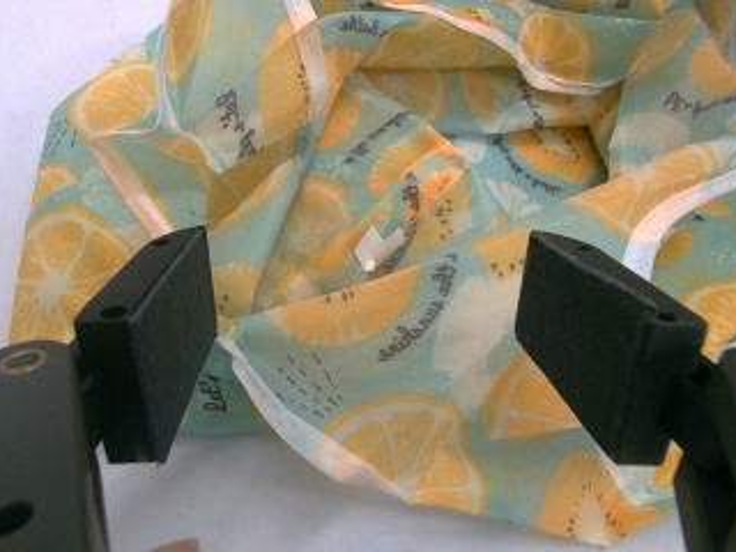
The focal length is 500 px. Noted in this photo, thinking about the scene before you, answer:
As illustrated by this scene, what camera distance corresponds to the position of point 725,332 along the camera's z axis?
0.17 metres

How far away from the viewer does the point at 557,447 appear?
0.15 meters

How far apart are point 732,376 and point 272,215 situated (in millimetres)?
110

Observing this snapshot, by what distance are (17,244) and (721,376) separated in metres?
0.17

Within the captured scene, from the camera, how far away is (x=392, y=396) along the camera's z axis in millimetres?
121

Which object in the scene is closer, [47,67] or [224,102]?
[224,102]

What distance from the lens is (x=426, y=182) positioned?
15.8 cm

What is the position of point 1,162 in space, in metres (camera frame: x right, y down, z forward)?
(-0.123, -0.038, 0.157)

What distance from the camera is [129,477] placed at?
0.12 meters

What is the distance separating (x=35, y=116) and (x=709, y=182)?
22.7 cm

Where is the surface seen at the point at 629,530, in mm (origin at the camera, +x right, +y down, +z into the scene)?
(79, 77, 156)

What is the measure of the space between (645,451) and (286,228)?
0.353ft

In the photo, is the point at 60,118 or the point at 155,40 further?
the point at 155,40

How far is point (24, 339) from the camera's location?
113mm

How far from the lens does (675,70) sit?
209mm

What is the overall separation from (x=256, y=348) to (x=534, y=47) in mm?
183

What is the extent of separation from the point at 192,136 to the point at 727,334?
174mm

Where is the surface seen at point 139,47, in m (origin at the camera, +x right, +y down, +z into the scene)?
(-0.085, -0.085, 0.177)

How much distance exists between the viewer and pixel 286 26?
131mm

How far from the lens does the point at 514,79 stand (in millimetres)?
224

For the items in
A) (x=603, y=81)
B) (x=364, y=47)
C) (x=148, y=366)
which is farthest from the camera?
(x=603, y=81)

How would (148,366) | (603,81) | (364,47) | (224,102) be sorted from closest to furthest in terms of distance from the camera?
(148,366)
(224,102)
(364,47)
(603,81)
